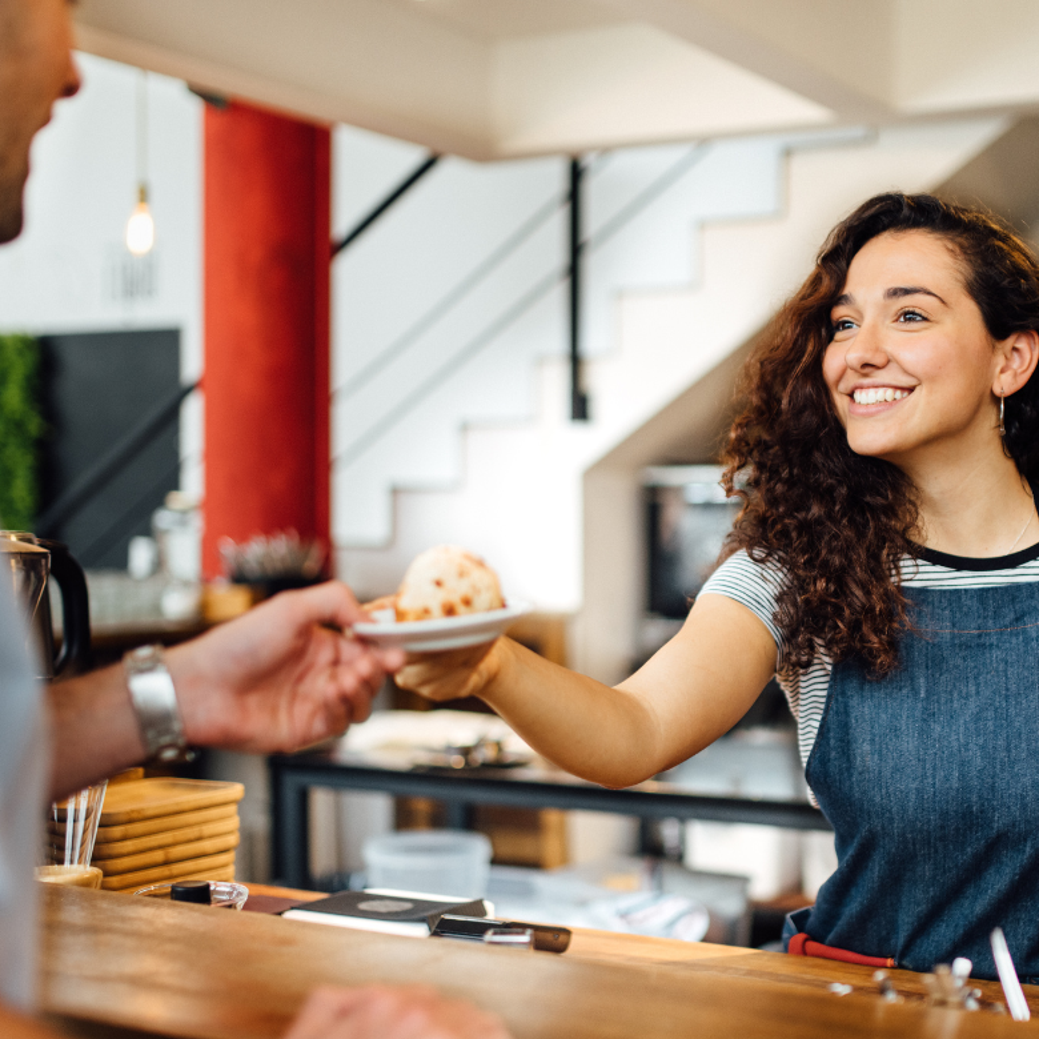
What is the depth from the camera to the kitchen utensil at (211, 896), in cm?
171.8
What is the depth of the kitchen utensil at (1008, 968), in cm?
119.3
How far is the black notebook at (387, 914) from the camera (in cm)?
163.8
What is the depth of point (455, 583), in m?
1.270
